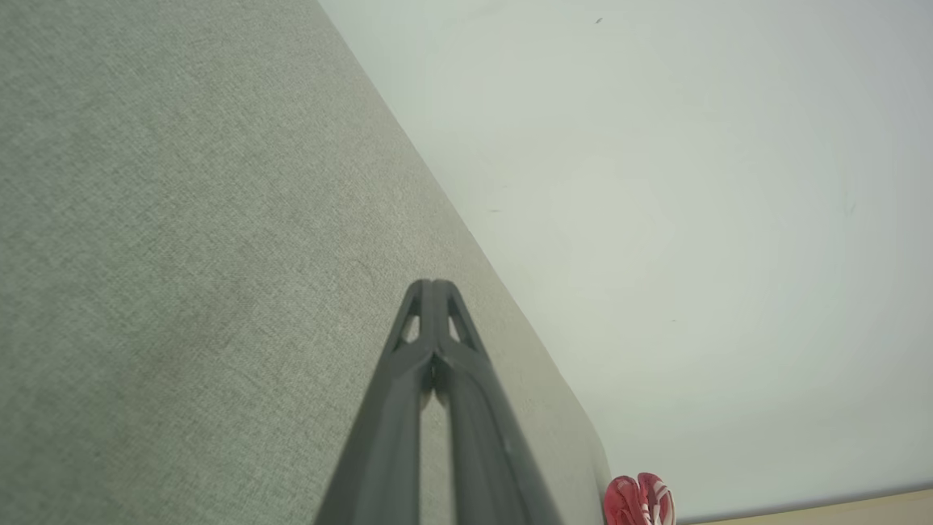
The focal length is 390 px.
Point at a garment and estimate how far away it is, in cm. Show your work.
Position in the image: (639, 513)
Edge pixels: (605, 515), (674, 512)
Span in pixels = sqrt((674 - 605)^2 + (515 - 512)^2) = 69 px
True span ≈ 8.4 cm
Depth = focal length * true span / span in pixels = 390 * 8.4 / 69 = 47.5 cm
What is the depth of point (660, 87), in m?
0.522
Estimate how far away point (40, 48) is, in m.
0.143
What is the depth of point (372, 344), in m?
0.243
